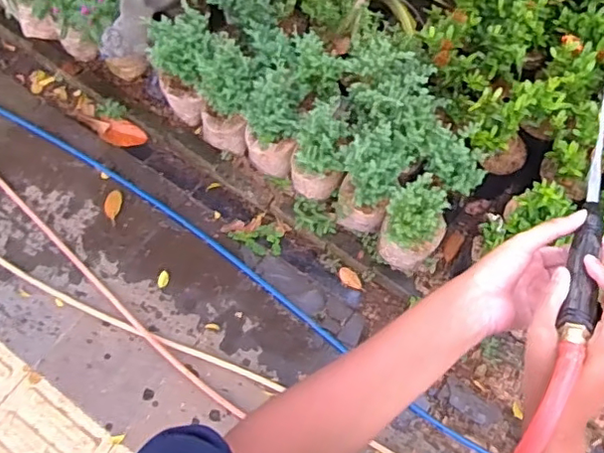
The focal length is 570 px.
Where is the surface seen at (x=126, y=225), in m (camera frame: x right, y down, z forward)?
(-0.476, -0.004, 1.598)

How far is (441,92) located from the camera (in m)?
1.482

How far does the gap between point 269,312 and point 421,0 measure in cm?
103.6

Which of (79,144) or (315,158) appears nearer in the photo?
(315,158)

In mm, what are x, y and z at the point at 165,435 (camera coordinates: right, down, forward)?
(-101, 155, 433)

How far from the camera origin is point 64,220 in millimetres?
1607

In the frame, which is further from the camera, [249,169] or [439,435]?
[249,169]

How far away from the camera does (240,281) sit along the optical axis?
5.035 ft

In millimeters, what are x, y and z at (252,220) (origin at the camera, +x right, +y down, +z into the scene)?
(-137, -18, 1618)

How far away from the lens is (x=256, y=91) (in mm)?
1422

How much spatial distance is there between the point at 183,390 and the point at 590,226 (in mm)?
1169

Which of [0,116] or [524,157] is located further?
[0,116]

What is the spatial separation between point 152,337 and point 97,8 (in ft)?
2.797

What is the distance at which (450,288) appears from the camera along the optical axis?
0.469 metres

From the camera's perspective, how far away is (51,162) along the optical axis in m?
1.674

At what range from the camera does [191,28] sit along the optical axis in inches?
56.80

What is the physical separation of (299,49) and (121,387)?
936 millimetres

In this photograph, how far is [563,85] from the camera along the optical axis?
129.7cm

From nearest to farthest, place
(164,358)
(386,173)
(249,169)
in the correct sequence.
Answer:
1. (386,173)
2. (164,358)
3. (249,169)

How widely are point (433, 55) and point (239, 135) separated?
1.808 feet

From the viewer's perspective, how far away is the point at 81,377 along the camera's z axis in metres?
1.433

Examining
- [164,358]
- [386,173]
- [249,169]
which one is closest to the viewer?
[386,173]

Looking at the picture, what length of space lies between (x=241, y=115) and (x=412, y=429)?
0.898 metres
